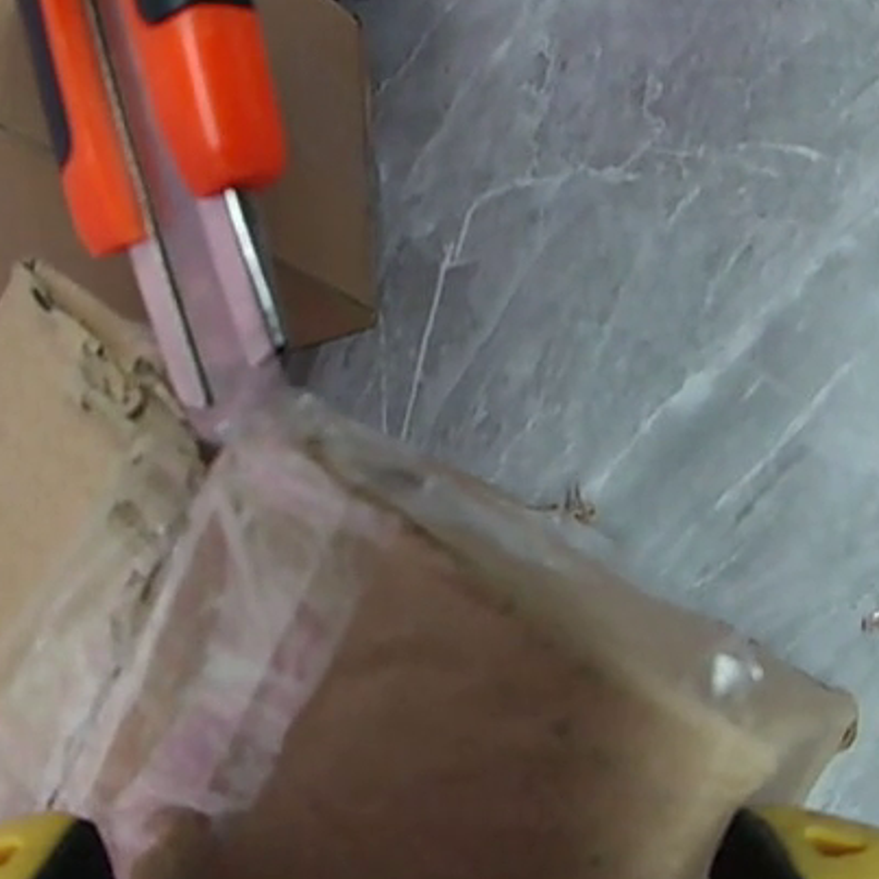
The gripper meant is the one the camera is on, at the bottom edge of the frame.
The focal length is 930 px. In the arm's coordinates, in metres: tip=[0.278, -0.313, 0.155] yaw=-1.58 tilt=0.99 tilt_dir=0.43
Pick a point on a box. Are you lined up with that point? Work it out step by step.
Box: pixel (441, 727)
Spot straight below the gripper: (439, 859)
Gap right in the picture ≈ 0.004 m
Gap up in the picture ≈ 0.014 m
Picture right, in the arm's axes = (cos(yaw), sin(yaw)) = (cos(-1.58), sin(-1.58)) = (-0.009, -1.000)
Picture up, in the arm's axes = (-sin(yaw), cos(yaw)) = (1.000, -0.009)
Move = gap right × picture right + gap up × picture up = 0.004 × (-0.009, -1.000) + 0.014 × (1.000, -0.009) = (0.014, -0.004) m
Target = tip + move = (0.278, -0.313) + (0.014, -0.004) = (0.292, -0.317) m
Distance to move = √(0.014² + (-0.004)²) = 0.015 m
Lined up (within 0.02 m)? 0.015 < 0.02, so yes
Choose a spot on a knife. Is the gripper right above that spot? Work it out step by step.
Knife: pixel (217, 101)
Spot straight below the gripper: (439, 859)
Gap right in the picture ≈ -0.005 m
Gap up in the picture ≈ 0.074 m
Picture right, in the arm's axes = (cos(yaw), sin(yaw)) = (cos(-1.58), sin(-1.58)) = (-0.009, -1.000)
Picture up, in the arm's axes = (-sin(yaw), cos(yaw)) = (1.000, -0.009)
Move = gap right × picture right + gap up × picture up = -0.005 × (-0.009, -1.000) + 0.074 × (1.000, -0.009) = (0.074, 0.004) m
Target = tip + move = (0.278, -0.313) + (0.074, 0.004) = (0.352, -0.309) m
Distance to move = √(0.074² + 0.004²) = 0.074 m
Lined up (within 0.02 m)? 0.074 ≥ 0.02, so no
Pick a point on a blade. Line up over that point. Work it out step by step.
Blade: pixel (214, 302)
Spot straight below the gripper: (439, 859)
Gap right in the picture ≈ -0.015 m
Gap up in the picture ≈ 0.059 m
Picture right, in the arm's axes = (cos(yaw), sin(yaw)) = (cos(-1.58), sin(-1.58)) = (-0.009, -1.000)
Picture up, in the arm's axes = (-sin(yaw), cos(yaw)) = (1.000, -0.009)
Move = gap right × picture right + gap up × picture up = -0.015 × (-0.009, -1.000) + 0.059 × (1.000, -0.009) = (0.059, 0.014) m
Target = tip + move = (0.278, -0.313) + (0.059, 0.014) = (0.337, -0.299) m
Distance to move = √(0.059² + 0.014²) = 0.061 m
Lined up already (within 0.02 m)? 0.061 ≥ 0.02, so no
